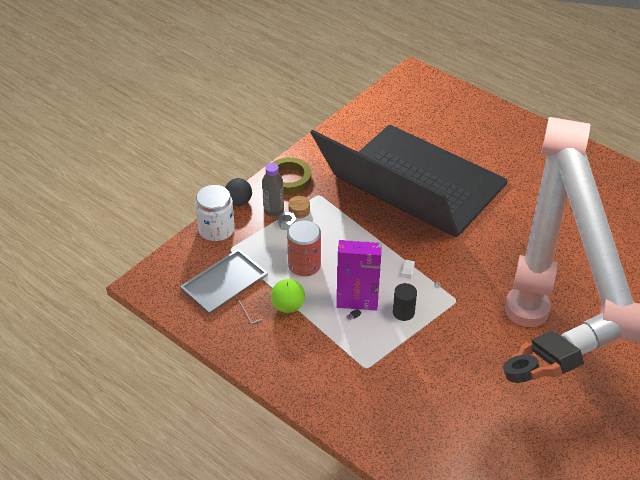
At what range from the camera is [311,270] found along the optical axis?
7.048ft

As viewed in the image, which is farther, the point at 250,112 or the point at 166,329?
the point at 250,112

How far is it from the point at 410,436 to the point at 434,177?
738 millimetres

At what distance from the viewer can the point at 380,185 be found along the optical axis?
2.24 m

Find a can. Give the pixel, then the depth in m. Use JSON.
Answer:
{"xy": [304, 248], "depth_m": 2.092}

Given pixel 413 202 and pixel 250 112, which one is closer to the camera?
pixel 413 202

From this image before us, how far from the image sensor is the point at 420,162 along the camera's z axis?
95.15 inches

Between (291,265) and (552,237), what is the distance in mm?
572

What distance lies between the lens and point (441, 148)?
2.45m

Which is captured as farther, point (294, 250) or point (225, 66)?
point (225, 66)

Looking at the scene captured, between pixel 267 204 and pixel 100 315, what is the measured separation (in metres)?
1.05

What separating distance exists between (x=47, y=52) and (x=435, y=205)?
8.252 feet

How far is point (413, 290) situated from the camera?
6.710ft

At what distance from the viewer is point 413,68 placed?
2.71m

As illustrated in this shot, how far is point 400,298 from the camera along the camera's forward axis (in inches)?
79.90

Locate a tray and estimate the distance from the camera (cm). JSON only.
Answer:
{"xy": [223, 281], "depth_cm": 214.8}

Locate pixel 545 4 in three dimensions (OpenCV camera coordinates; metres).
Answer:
(1.012, -1.057, 4.358)

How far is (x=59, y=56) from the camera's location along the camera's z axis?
407.3 centimetres

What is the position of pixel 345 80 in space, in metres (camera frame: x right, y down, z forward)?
(0.104, -0.651, 3.960)
